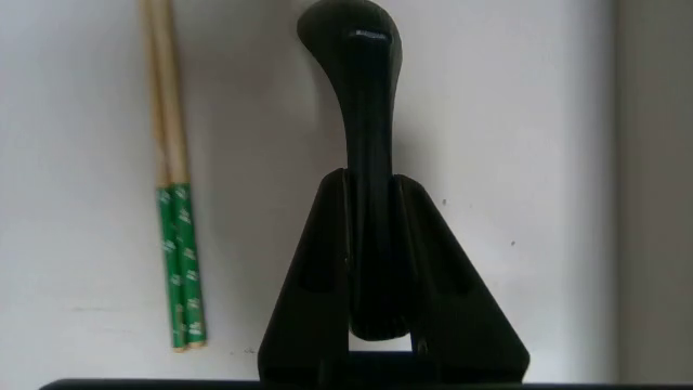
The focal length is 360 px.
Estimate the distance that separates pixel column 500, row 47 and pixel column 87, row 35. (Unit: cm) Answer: 20.4 centimetres
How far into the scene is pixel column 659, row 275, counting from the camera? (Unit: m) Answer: 0.154 metres
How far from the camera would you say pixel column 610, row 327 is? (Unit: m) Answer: 0.173 metres
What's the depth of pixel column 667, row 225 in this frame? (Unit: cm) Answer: 15.0 centimetres
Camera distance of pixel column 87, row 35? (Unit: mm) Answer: 168 millimetres
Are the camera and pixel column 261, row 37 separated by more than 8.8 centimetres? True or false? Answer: True
